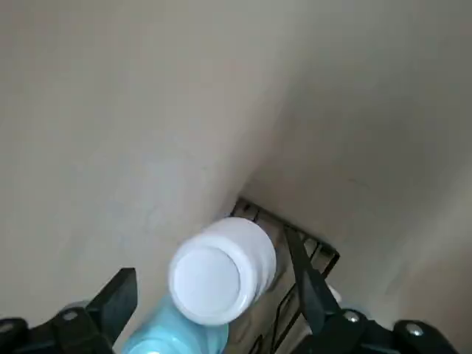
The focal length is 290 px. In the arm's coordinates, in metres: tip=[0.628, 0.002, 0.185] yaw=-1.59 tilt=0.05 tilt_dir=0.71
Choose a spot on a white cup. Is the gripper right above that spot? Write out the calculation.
White cup: pixel (221, 270)
Spot straight below the gripper: (225, 259)
Error right in the picture ≈ -0.003 m
Error up in the picture ≈ -0.007 m
Picture right, in the arm's axes = (cos(yaw), sin(yaw)) = (cos(-1.59), sin(-1.59)) = (-0.019, -1.000)
Picture up, in the arm's axes = (-sin(yaw), cos(yaw)) = (1.000, -0.019)
Move = error right × picture right + error up × picture up = -0.003 × (-0.019, -1.000) + (-0.007) × (1.000, -0.019) = (-0.007, 0.003) m
Target = tip + move = (0.628, 0.002) + (-0.007, 0.003) = (0.621, 0.005) m
Distance to move = √((-0.007)² + 0.003²) = 0.008 m
Lined up (within 0.02 m)? 0.008 < 0.02, so yes
